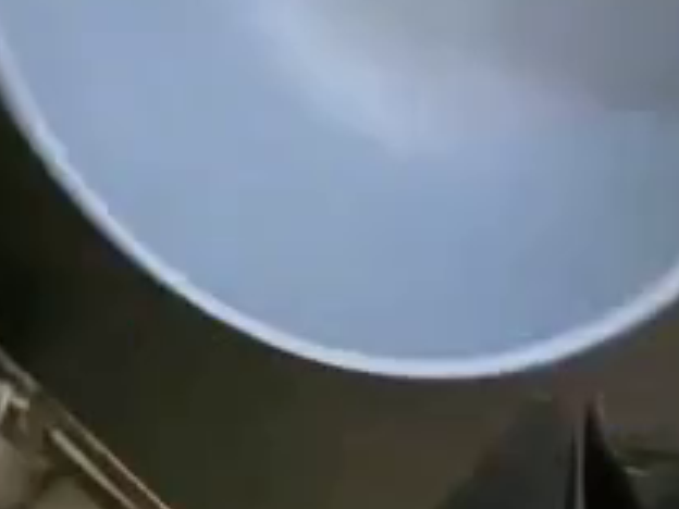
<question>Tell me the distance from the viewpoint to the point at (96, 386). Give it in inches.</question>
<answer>Approximately 13.1 in.</answer>
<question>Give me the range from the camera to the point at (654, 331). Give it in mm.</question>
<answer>The point at (654, 331) sits about 233 mm away.</answer>
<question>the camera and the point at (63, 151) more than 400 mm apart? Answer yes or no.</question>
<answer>no</answer>
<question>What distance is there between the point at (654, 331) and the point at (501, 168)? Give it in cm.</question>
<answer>Approximately 5.2 cm.</answer>
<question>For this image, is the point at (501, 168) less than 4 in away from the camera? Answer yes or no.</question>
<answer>no</answer>
